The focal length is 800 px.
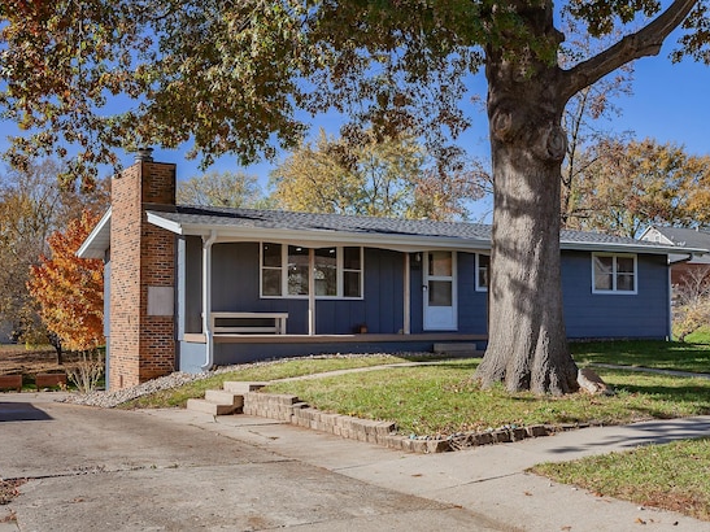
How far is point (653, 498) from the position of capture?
6156mm

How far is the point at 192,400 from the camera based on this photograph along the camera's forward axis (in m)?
13.9

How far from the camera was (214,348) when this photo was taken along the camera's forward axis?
1669cm

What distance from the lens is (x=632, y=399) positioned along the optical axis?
10.6 m

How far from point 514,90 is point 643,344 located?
39.6 ft

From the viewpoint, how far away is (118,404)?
609 inches

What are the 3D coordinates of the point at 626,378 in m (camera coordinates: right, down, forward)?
(4.42, 1.83, 12.99)

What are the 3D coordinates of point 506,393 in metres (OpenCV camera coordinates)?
(2.03, 1.71, 10.67)

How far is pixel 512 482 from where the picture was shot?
23.0 feet

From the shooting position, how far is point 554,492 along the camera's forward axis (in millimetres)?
6594

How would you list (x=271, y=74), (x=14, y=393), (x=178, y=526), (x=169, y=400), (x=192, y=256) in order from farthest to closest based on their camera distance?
1. (x=14, y=393)
2. (x=192, y=256)
3. (x=169, y=400)
4. (x=271, y=74)
5. (x=178, y=526)

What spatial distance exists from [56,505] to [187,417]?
632 cm

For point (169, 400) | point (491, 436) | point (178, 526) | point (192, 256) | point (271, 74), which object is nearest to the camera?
point (178, 526)

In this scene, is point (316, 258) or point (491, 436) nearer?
point (491, 436)

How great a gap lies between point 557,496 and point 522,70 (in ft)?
20.4

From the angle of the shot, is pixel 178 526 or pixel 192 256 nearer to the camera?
pixel 178 526

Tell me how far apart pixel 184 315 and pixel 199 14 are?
23.1ft

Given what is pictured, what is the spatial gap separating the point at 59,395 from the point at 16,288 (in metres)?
12.9

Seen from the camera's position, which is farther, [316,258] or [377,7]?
[316,258]

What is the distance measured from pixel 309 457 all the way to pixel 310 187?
33273 mm

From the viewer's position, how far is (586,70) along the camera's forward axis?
11305 mm

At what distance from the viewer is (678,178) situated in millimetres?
52633

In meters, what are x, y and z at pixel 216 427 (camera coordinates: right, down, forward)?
(-1.90, 2.22, 11.09)
